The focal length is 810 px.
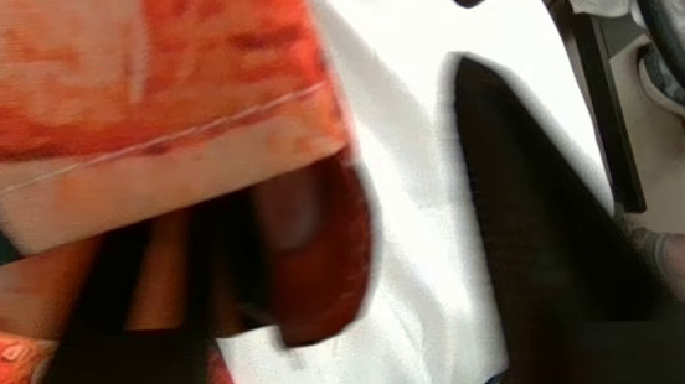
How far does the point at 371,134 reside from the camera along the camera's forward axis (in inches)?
14.74

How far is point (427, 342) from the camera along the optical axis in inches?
16.06

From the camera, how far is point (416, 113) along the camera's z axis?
39.2 cm

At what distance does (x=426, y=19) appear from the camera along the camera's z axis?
427 millimetres

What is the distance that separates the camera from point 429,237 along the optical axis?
0.398 metres

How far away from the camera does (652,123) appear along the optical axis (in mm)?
1607

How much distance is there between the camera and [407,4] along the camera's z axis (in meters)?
0.421
